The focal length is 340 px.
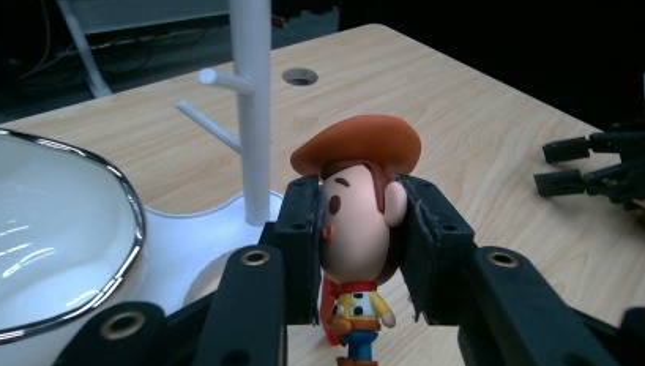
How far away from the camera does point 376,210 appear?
0.310 feet

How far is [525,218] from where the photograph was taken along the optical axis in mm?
323

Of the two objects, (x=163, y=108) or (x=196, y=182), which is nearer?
(x=196, y=182)

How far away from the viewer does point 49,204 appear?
0.217 m

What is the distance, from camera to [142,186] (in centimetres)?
31.0

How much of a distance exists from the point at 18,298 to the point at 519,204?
15.99 inches

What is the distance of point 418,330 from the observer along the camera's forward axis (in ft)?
0.788

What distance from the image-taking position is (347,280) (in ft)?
0.304

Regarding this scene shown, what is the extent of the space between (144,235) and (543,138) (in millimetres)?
448

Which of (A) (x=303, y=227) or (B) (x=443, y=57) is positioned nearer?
(A) (x=303, y=227)

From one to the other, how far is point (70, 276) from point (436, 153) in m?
0.344

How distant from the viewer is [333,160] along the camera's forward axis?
0.112 meters

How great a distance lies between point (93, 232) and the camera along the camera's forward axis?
0.233m

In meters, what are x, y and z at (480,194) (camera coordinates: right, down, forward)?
(0.158, 0.012, 0.340)

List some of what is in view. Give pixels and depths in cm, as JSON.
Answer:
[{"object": "white bowl", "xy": [54, 232], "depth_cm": 22.2}, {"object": "cowboy figurine", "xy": [360, 232], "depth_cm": 9.1}]

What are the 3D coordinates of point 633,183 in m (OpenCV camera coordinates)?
(0.259, 0.001, 0.281)

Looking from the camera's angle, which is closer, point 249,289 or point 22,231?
point 249,289

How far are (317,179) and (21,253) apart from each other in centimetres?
21.9
